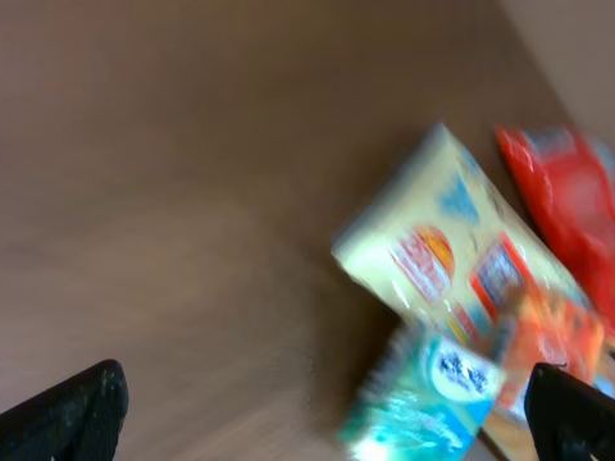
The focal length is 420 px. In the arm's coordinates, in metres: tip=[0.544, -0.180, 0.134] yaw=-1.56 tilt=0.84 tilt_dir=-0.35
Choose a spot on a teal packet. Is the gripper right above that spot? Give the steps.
Teal packet: pixel (423, 407)
Where the gripper would land: (234, 380)
Gap right in the image ≈ 0.084 m
Gap up in the image ≈ -0.012 m
Image right, in the arm's axes = (cos(yaw), sin(yaw)) = (cos(-1.56), sin(-1.56)) = (0.011, -1.000)
Image up, in the arm's axes = (-sin(yaw), cos(yaw)) = (1.000, 0.011)
Move = gap right × image right + gap up × image up = 0.084 × (0.011, -1.000) + (-0.012) × (1.000, 0.011) = (-0.011, -0.084) m
Goal = tip + move = (0.544, -0.180) + (-0.011, -0.084) = (0.533, -0.264) m
Distance to move = √((-0.011)² + (-0.084)²) = 0.085 m
Lined up (within 0.02 m)? 0.085 ≥ 0.02, so no
